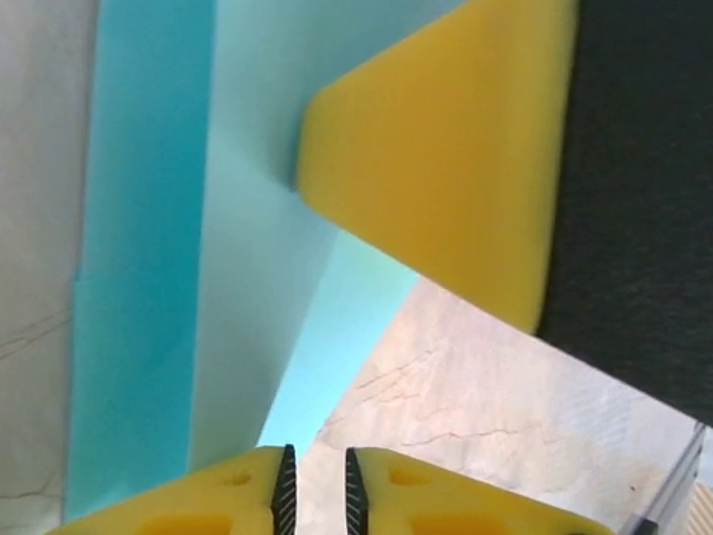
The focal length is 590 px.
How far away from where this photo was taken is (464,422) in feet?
0.638

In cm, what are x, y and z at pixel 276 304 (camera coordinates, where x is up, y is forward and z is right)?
(-0.7, 11.7, -1.6)

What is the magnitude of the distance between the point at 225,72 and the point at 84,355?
0.170 feet

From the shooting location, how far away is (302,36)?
0.109 metres

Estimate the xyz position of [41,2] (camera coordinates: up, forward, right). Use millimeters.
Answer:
(35, 73, -42)

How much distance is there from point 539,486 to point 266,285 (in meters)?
0.202

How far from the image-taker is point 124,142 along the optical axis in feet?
0.282

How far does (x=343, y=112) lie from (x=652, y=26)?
0.037m

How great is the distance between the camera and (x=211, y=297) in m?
0.104

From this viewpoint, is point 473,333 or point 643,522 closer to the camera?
point 473,333

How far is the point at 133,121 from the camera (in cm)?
8.7

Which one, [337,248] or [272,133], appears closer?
[272,133]

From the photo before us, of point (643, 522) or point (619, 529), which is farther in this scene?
point (643, 522)

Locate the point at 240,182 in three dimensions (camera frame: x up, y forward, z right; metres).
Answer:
(0.015, 0.105, -0.021)

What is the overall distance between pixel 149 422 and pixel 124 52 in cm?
6.0

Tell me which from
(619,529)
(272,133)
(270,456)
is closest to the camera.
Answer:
(270,456)

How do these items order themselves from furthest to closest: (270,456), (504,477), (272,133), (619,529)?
(619,529)
(504,477)
(272,133)
(270,456)

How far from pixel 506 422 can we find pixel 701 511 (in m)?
0.574

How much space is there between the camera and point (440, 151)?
0.063 metres

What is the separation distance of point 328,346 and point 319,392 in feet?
0.035

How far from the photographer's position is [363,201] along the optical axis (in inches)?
2.88

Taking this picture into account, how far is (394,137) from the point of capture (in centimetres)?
6.9

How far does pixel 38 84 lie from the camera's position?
2.95 inches
